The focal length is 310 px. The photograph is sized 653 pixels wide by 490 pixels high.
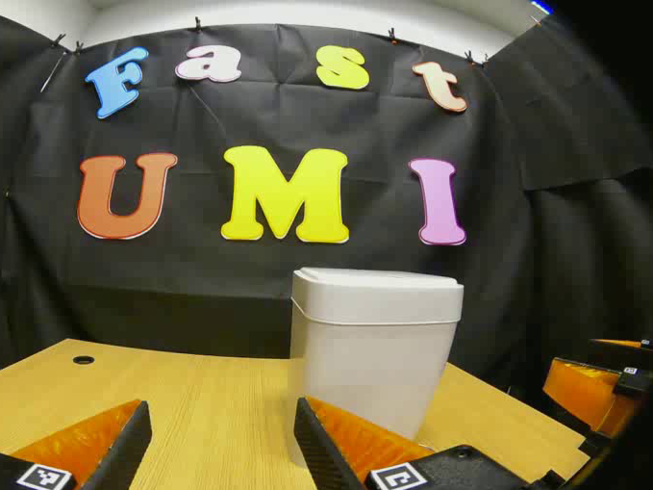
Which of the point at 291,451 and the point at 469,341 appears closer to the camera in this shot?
the point at 291,451

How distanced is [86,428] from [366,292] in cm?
25.6

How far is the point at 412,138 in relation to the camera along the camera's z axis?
932 mm

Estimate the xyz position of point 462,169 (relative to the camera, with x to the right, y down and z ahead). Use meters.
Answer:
(0.461, -0.278, 0.917)

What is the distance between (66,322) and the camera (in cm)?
56.2

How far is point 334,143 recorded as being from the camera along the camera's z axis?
862 mm

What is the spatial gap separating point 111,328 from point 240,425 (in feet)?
1.561

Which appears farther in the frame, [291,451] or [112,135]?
[112,135]

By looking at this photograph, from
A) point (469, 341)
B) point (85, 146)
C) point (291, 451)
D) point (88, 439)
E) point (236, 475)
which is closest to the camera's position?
point (88, 439)

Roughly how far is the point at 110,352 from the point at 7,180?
67.1 centimetres

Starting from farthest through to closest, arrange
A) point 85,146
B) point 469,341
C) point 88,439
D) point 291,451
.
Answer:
point 469,341
point 85,146
point 291,451
point 88,439

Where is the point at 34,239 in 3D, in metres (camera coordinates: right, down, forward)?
(-0.762, -0.046, 0.545)

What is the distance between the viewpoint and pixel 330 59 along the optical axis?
896 millimetres

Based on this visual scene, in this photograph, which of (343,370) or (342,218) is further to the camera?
(342,218)

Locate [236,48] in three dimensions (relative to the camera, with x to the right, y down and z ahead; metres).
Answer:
(-0.231, -0.779, 0.830)

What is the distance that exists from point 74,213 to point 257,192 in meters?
0.503

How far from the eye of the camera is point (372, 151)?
2.922ft

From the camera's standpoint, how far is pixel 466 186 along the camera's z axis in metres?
0.910

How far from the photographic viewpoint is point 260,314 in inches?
27.91

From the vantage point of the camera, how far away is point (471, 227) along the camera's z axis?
0.893m

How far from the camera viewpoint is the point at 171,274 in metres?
0.665

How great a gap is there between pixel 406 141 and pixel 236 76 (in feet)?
1.874

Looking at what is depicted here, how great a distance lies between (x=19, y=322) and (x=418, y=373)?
95.4cm
